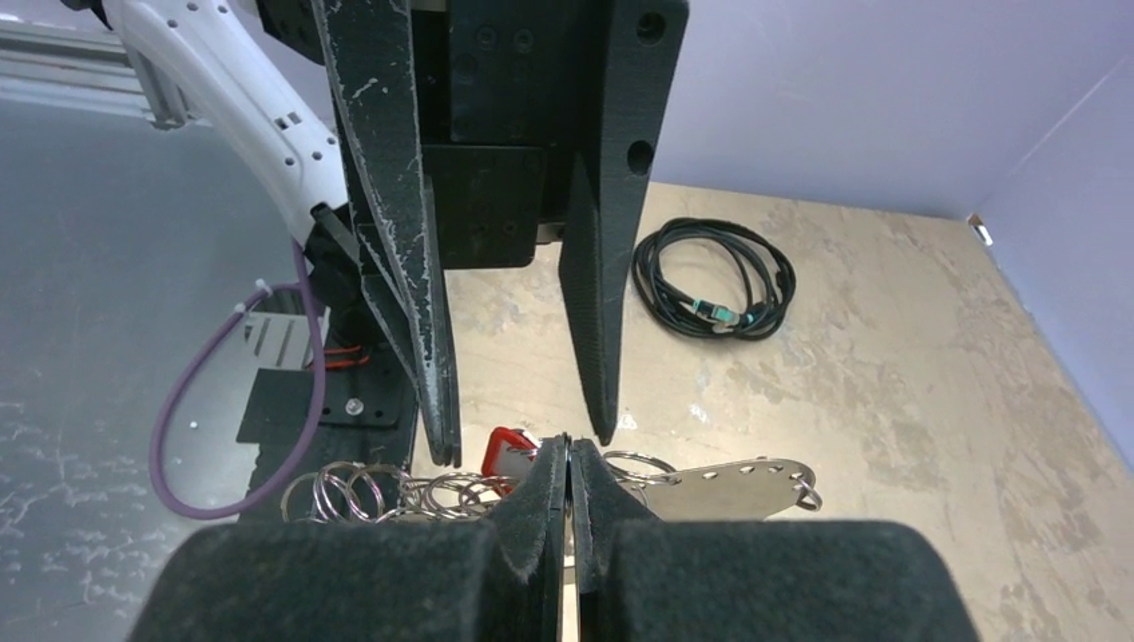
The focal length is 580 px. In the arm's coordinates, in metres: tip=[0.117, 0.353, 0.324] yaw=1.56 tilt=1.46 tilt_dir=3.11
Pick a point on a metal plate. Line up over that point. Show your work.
Metal plate: at (742, 491)
Spot straight below the gripper: (489, 638)
Offset right in the picture ≈ 0.051 m
Offset up in the picture ≈ -0.007 m, ignoring height (the point only appears above the landing spot because of the viewpoint)
Picture right, in the arm's axes = (cos(yaw), sin(yaw)) = (cos(1.56), sin(1.56)) = (0.011, 1.000)
Picture up, in the arm's axes = (-sin(yaw), cos(yaw)) = (-1.000, 0.011)
Move = offset right · picture right + offset up · picture up = 0.051 · (0.011, 1.000) + (-0.007) · (-1.000, 0.011) = (0.008, 0.051) m
New position = tip + move = (0.117, 0.353) + (0.008, 0.051) = (0.125, 0.404) m
Length of the move = √(0.008² + 0.051²) = 0.052 m
Lined up before the move (within 0.02 m)? 0.052 ≥ 0.02, so no
